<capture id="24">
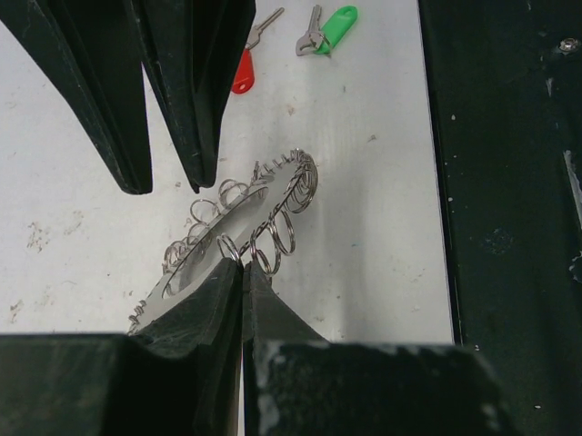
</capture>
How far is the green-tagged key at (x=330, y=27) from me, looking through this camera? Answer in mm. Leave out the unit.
321

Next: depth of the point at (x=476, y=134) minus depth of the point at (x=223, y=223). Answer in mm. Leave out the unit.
79

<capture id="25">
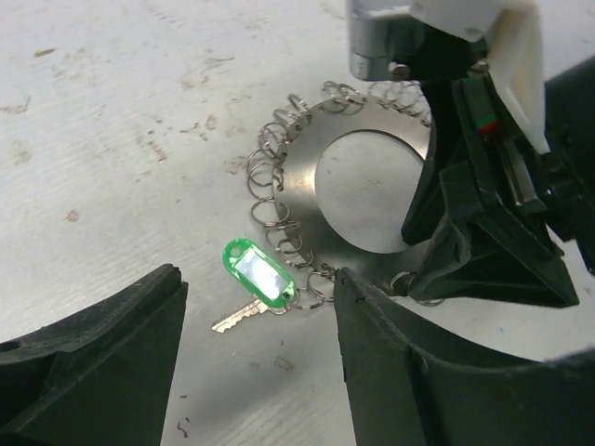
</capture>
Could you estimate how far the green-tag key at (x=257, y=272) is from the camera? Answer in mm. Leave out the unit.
235

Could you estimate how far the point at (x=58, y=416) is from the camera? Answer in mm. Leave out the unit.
61

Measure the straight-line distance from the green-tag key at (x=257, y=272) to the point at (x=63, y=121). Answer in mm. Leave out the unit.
148

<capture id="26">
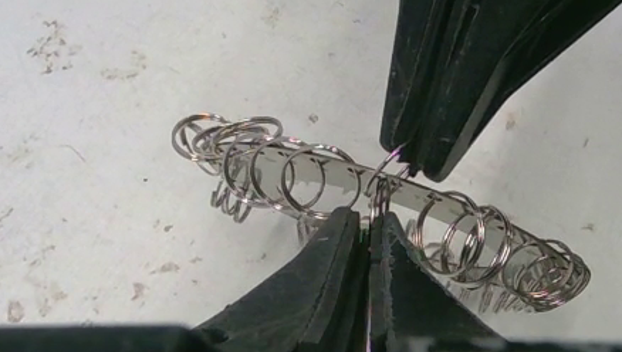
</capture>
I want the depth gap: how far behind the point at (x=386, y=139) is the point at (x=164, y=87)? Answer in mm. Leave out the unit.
205

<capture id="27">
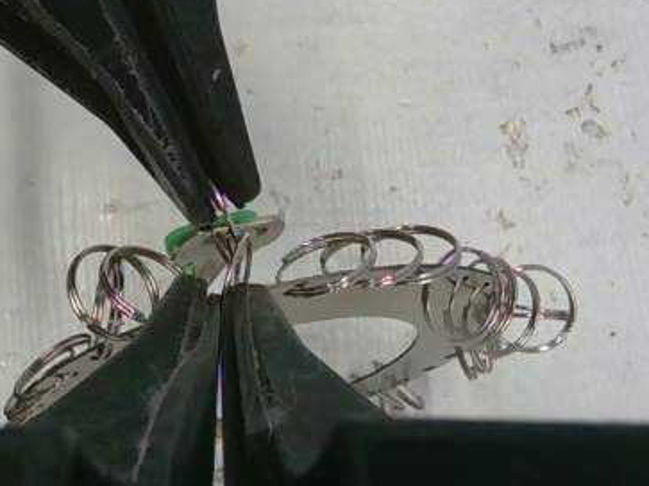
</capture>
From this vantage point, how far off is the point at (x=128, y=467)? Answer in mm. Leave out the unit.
64

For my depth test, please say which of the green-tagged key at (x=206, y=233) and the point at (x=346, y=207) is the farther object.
point at (x=346, y=207)

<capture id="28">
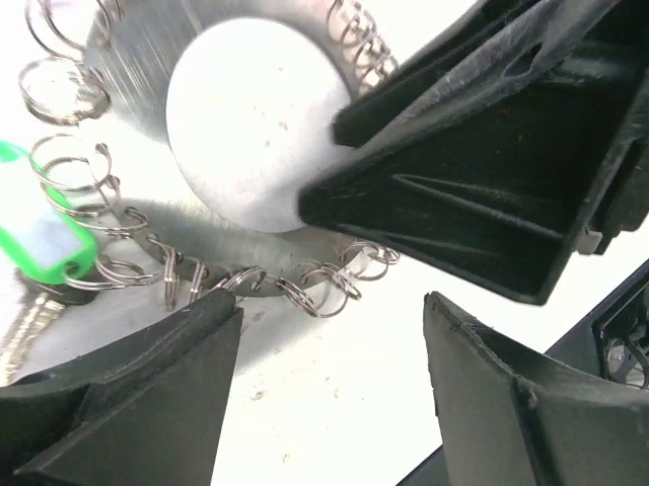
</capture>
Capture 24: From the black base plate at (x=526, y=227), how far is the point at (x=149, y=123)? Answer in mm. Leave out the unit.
304

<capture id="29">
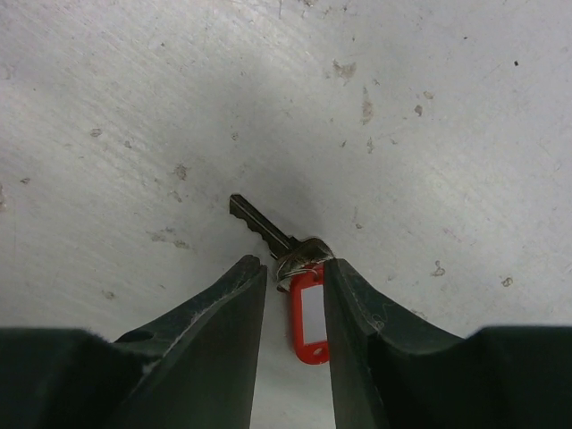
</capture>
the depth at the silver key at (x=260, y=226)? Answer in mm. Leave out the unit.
150

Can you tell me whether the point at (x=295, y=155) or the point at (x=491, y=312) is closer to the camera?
point at (x=295, y=155)

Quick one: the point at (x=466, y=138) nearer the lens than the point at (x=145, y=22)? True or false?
false

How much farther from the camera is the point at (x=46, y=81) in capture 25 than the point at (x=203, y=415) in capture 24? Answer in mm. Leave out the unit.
174

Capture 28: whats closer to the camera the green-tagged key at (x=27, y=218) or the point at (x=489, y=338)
point at (x=489, y=338)

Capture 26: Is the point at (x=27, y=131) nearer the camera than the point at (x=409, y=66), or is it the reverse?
point at (x=409, y=66)

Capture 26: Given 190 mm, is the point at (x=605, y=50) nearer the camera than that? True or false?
false

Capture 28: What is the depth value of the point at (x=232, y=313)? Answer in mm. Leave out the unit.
142

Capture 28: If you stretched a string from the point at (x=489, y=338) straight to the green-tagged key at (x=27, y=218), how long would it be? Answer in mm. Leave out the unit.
139

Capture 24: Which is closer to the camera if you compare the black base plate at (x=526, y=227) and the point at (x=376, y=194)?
black base plate at (x=526, y=227)

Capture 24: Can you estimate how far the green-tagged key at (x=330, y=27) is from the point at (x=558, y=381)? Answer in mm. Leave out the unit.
279

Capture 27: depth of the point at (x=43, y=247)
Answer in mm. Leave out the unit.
304

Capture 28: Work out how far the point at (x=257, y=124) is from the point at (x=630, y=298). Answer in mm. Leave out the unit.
378

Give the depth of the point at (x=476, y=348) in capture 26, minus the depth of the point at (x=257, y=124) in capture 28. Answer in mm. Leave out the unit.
-147

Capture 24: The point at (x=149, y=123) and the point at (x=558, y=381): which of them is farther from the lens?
point at (x=149, y=123)

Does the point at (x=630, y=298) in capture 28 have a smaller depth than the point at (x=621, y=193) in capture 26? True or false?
false

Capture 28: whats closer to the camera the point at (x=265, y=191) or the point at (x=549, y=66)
point at (x=549, y=66)

